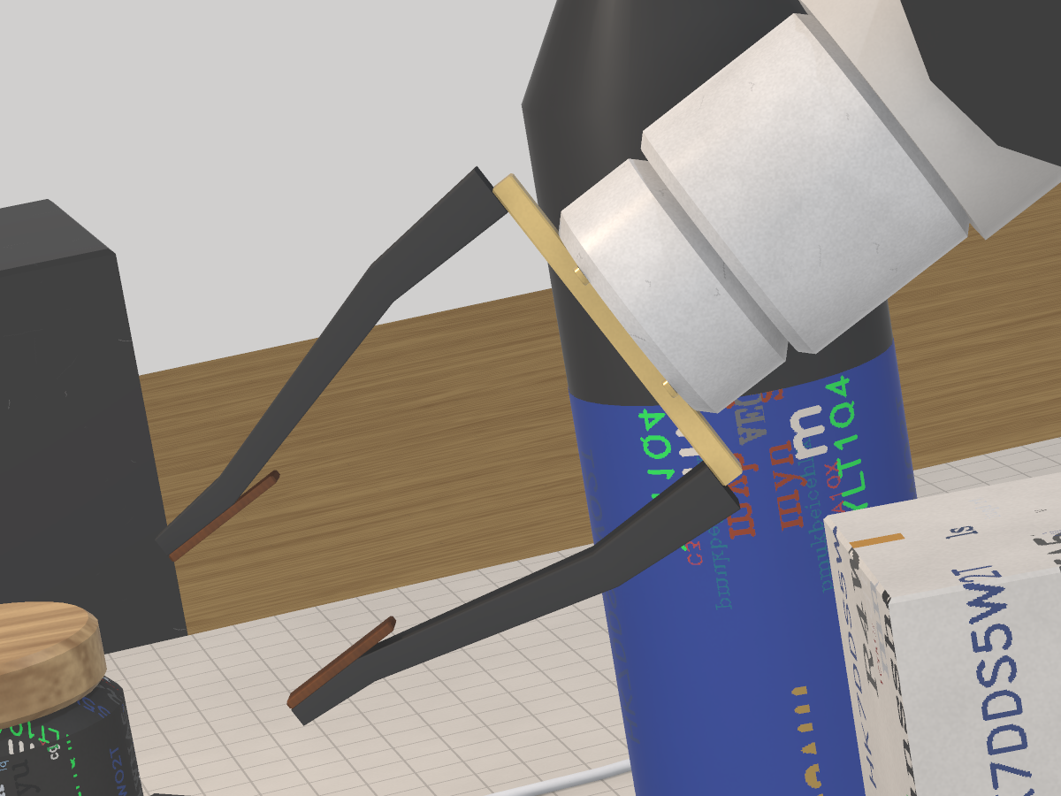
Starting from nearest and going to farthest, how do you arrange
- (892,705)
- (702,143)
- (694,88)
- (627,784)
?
(892,705)
(702,143)
(694,88)
(627,784)

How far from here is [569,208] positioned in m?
0.937

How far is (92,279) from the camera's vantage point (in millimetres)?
2696

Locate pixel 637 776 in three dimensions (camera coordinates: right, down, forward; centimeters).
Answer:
(2.9, 10.2, 105.8)

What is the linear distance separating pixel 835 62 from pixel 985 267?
171.58 inches

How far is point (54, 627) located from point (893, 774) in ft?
0.999

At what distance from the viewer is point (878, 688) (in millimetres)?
665

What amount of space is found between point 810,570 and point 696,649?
0.037m

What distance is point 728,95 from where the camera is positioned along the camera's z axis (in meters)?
0.921

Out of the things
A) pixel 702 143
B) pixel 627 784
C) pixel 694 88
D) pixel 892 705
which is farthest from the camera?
pixel 627 784

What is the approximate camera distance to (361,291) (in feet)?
3.079

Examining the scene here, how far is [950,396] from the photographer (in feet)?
14.847

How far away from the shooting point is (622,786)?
1210mm

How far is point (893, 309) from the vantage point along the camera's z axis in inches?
199.22

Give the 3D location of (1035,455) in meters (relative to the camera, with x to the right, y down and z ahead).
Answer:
(0.198, 0.022, 1.532)

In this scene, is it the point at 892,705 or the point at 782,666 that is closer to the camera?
the point at 892,705

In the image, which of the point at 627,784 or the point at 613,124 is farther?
the point at 627,784

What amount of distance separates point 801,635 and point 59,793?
21.8 centimetres

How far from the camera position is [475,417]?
483.7 cm

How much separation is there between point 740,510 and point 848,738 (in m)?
0.069

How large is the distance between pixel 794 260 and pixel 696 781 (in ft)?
0.603

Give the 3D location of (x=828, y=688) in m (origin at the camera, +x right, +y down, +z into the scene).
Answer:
(0.078, 0.076, 1.022)

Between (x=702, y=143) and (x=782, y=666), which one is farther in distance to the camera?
(x=782, y=666)
